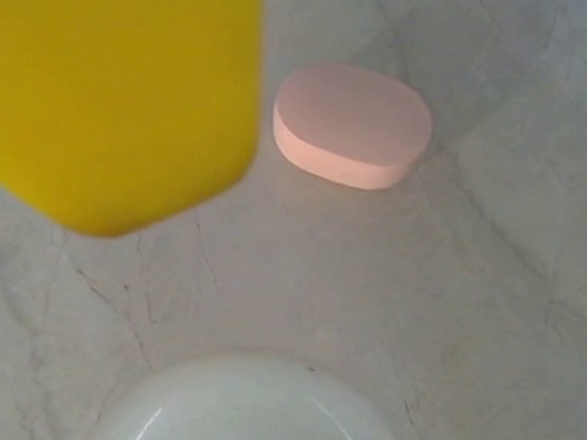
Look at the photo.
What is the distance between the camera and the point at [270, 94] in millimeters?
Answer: 270
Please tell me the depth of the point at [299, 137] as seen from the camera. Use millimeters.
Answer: 236
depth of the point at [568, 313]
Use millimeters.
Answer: 245
